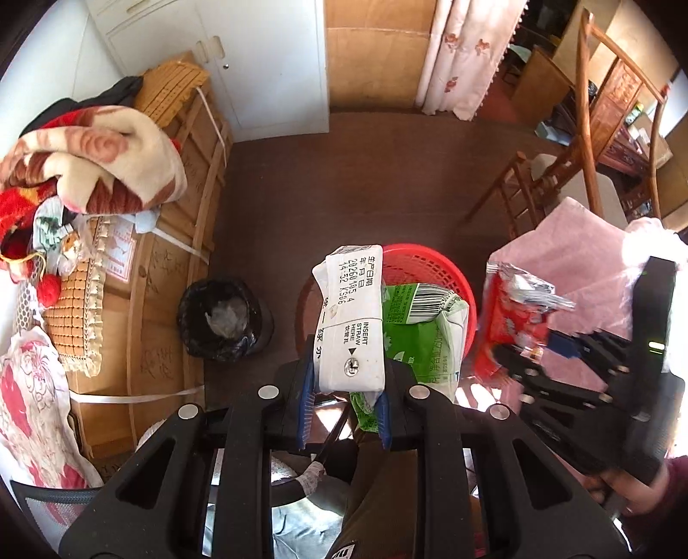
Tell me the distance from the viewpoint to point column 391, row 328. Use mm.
121 mm.
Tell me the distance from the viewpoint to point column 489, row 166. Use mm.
1165 mm.
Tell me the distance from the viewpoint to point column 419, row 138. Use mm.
1190 mm.
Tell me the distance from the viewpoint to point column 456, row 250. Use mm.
997 mm.
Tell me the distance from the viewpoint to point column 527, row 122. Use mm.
1466 mm.
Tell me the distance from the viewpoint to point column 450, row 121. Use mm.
1278 mm.
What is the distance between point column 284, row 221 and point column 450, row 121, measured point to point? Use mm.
1129 mm.
